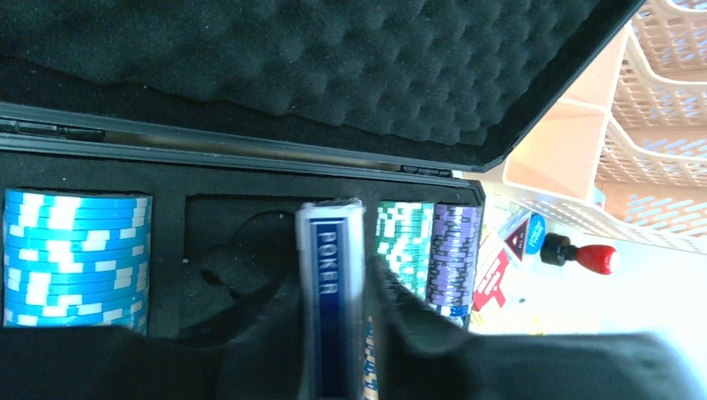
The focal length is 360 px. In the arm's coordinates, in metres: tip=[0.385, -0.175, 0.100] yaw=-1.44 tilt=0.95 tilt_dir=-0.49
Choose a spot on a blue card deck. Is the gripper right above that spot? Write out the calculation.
Blue card deck: at (331, 275)
Spot straight below the gripper: (278, 241)
Gap right in the image ~ -0.022 m, after correcting for the viewing angle (in raw pixels, the point is right of the landing spot)
Gap up in the image ~ 0.006 m, after correcting for the viewing angle (in raw pixels, the point is below the landing spot)
Image right, in the arm's axes = (cos(yaw), sin(yaw)) = (cos(-1.44), sin(-1.44)) = (0.130, -0.991)
Image up, in the arm's axes = (-sin(yaw), cos(yaw)) = (0.991, 0.130)
Move = gap right * image right + gap up * image up = -0.022 * (0.130, -0.991) + 0.006 * (0.991, 0.130) = (0.003, 0.023) m
Goal = tip + move = (0.385, -0.175) + (0.003, 0.023) = (0.388, -0.152) m
Distance to move = sqrt(0.003**2 + 0.023**2) = 0.023 m
Lined up (within 0.02 m)? 0.023 >= 0.02, so no
